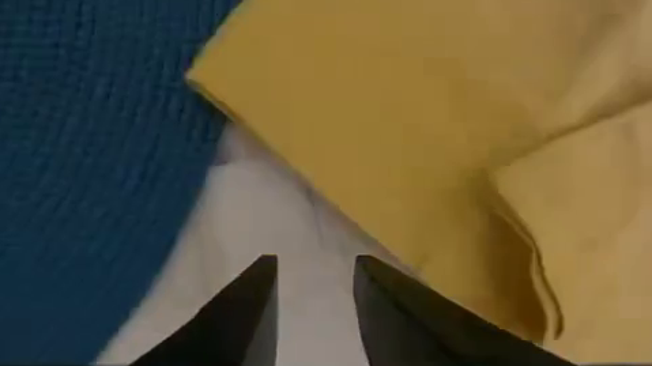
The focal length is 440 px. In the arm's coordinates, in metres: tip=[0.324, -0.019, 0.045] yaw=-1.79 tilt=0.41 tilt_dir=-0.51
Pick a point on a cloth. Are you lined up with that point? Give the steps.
Cloth: at (409, 63)
Spot straight below the gripper: (287, 251)
Error right in the picture ≈ 0.045 m
Error up in the picture ≈ 0.069 m
Picture right, in the arm's axes = (cos(yaw), sin(yaw)) = (cos(-1.79), sin(-1.79)) = (-0.217, -0.976)
Picture up, in the arm's axes = (-sin(yaw), cos(yaw)) = (0.976, -0.217)
Move = error right × picture right + error up × picture up = 0.045 × (-0.217, -0.976) + 0.069 × (0.976, -0.217) = (0.058, -0.059) m
New position = tip + move = (0.324, -0.019) + (0.058, -0.059) = (0.382, -0.078) m
Distance to move = √(0.058² + (-0.059)²) = 0.083 m
Lined up (within 0.02 m)? 0.083 ≥ 0.02, so no
